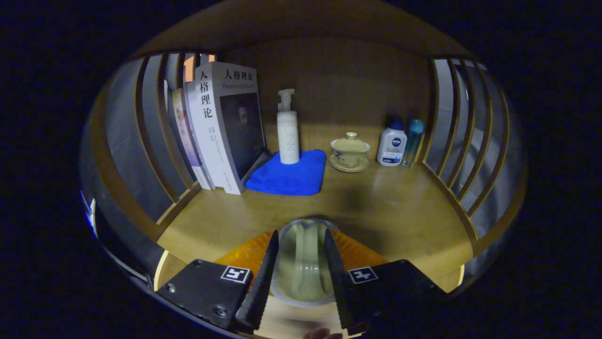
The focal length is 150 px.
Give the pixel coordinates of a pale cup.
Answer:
(303, 268)

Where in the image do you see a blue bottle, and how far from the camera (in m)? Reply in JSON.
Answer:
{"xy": [413, 141], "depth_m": 0.281}

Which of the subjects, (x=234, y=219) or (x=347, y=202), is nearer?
(x=234, y=219)

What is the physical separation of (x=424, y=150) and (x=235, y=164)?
0.44 meters

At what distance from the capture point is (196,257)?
130 millimetres

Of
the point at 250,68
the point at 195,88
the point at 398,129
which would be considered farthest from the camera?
the point at 398,129

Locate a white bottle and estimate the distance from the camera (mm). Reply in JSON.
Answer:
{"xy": [391, 146], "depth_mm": 297}

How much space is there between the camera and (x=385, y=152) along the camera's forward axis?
31.2 centimetres

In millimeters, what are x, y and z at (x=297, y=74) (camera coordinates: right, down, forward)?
(-16, -241, 261)

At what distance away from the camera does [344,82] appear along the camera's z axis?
0.26m

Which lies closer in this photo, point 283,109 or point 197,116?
point 197,116

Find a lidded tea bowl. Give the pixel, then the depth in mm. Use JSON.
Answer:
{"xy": [349, 150], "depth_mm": 277}

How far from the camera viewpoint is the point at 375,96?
0.877 ft

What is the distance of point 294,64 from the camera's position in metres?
0.24

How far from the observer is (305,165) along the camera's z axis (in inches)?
12.42

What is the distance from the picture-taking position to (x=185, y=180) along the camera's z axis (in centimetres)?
22.9

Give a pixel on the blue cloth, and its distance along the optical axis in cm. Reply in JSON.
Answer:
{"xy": [289, 174], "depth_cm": 27.9}

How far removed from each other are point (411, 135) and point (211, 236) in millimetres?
447

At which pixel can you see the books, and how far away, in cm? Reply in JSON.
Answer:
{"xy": [220, 127], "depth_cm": 18.8}

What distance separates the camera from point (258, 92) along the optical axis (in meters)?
0.29

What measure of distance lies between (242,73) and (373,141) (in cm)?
33.5

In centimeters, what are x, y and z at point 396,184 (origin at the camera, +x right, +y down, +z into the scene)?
(18.4, 2.9, 26.6)

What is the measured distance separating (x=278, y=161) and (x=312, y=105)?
0.16 m
